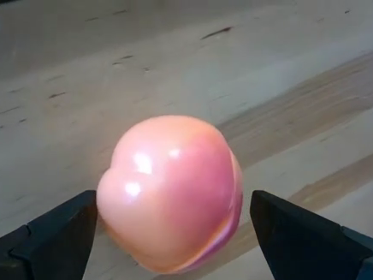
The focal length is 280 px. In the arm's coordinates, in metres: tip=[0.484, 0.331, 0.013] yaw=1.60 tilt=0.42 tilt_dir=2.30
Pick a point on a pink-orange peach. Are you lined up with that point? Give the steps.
Pink-orange peach: at (168, 185)
Spot straight below the gripper: (180, 205)
Offset right in the picture ≈ -0.011 m
Offset up in the picture ≈ 0.011 m
Picture right, in the arm's axes = (cos(yaw), sin(yaw)) = (cos(1.60), sin(1.60)) = (-0.029, 1.000)
Picture up, in the arm's axes = (-sin(yaw), cos(yaw)) = (-1.000, -0.029)
Move = offset right × picture right + offset up × picture up = -0.011 × (-0.029, 1.000) + 0.011 × (-1.000, -0.029) = (-0.011, -0.011) m
New position = tip + move = (0.484, 0.331) + (-0.011, -0.011) = (0.473, 0.320) m
Distance to move = √((-0.011)² + (-0.011)²) = 0.016 m
Lined up (within 0.02 m)? 0.016 < 0.02, so yes
